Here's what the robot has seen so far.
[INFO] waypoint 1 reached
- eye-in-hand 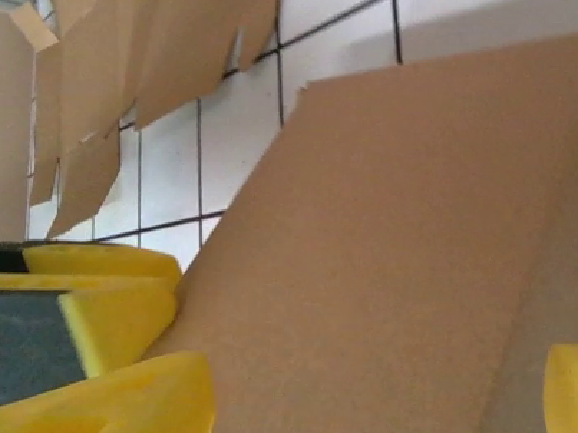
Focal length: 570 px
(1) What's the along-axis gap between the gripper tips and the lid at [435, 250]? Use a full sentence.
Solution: In the pointing direction, the distance still to close between the jaws and the lid at [435, 250] is 0.070 m.
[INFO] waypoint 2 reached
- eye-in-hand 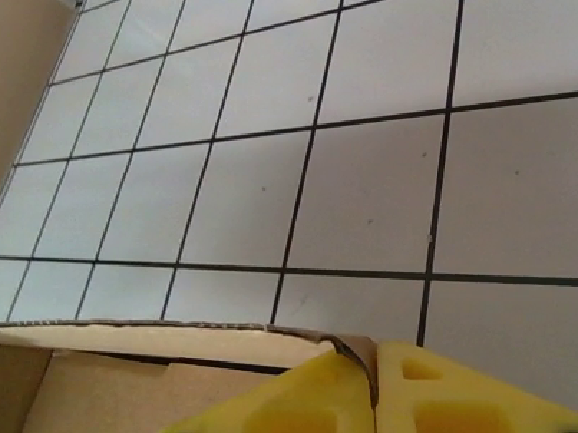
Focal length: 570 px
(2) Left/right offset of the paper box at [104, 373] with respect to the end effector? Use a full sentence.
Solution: Compared with the fingertips, the paper box at [104, 373] sits off to the side by 0.080 m to the left.
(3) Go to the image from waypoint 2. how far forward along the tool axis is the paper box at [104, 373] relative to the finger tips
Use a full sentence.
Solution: Along the gripper's pointing direction, the paper box at [104, 373] lies ahead of the fingertips by 0.055 m.
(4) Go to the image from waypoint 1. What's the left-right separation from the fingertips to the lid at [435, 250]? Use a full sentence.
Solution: With respect to the gripper tips, the lateral displacement of the lid at [435, 250] is 0.019 m to the right.
